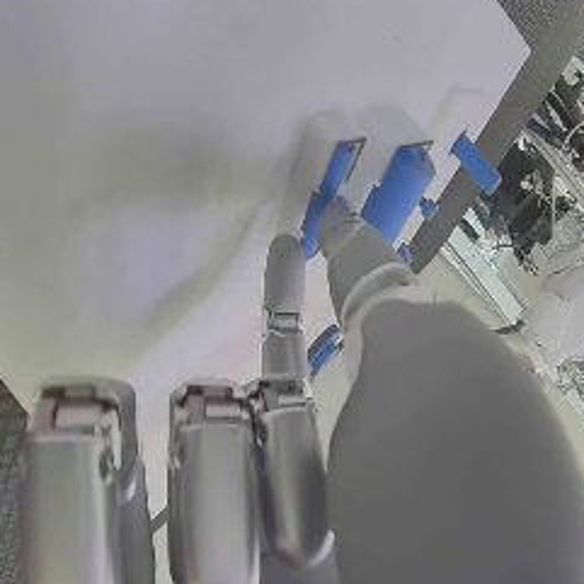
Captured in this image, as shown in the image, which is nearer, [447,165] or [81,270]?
[81,270]

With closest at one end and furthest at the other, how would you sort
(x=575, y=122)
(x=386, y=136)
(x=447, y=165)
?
(x=386, y=136)
(x=447, y=165)
(x=575, y=122)

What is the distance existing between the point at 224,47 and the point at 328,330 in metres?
0.303

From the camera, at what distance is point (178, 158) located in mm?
85

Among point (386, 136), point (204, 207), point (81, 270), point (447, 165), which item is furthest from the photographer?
point (447, 165)

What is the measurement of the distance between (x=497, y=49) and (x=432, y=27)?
11.0 centimetres

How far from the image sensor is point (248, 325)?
0.188m

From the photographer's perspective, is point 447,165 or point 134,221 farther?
point 447,165

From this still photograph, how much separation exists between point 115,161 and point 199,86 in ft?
0.081

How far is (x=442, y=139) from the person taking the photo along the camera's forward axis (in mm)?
217

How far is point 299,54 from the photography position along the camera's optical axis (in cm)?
8.9

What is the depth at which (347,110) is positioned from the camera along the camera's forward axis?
12.3 centimetres

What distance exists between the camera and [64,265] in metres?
0.075

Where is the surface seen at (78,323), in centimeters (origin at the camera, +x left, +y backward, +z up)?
(6.6, -9.1, -0.6)

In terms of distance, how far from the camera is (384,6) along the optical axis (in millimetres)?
96

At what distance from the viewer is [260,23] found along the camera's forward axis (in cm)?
7.4

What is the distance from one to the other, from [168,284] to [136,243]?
2.5 centimetres

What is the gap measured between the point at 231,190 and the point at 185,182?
1.9 cm

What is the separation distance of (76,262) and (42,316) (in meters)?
0.016

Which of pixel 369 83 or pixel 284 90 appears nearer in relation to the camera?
pixel 284 90

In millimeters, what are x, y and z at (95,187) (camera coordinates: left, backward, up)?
(47, -71, 21)

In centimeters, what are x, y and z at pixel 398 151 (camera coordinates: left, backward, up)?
(-4.6, -13.7, 5.1)

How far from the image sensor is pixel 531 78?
0.316 meters
